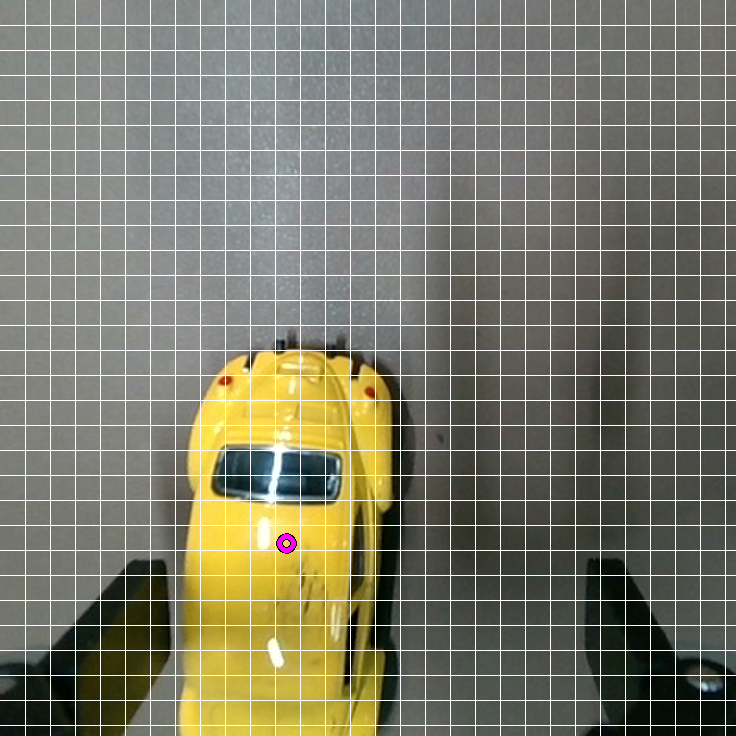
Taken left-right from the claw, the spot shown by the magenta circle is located 15 mm to the left.
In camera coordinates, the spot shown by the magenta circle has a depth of 130 mm.
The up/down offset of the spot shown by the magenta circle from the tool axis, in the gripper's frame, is 21 mm up.
